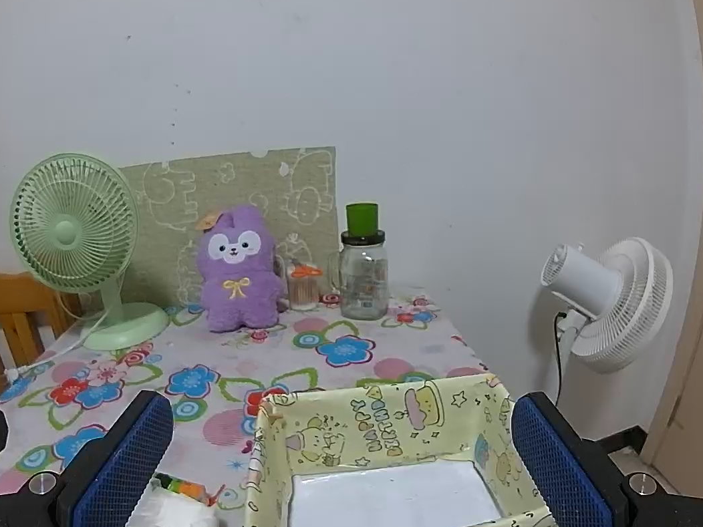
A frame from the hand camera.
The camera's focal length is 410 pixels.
Prompt: in this photo, which way does the purple plush toy seen at [234, 258] have to slide to end up at the box seen at [446, 419]: right or left?
Response: right

Prompt: Which way, closer to the camera or farther from it, must the box seen at [446, 419] be carried to arrive at the purple plush toy seen at [234, 258]?
Response: farther

Prompt: Hey, quick question: would the purple plush toy seen at [234, 258] be too wide for the gripper if the fingers open to 20 cm? (yes/no)
Response: no

Prompt: Up or down in the image: which way must the box seen at [446, 419] move to reach the purple plush toy seen at [234, 258]?
Response: up

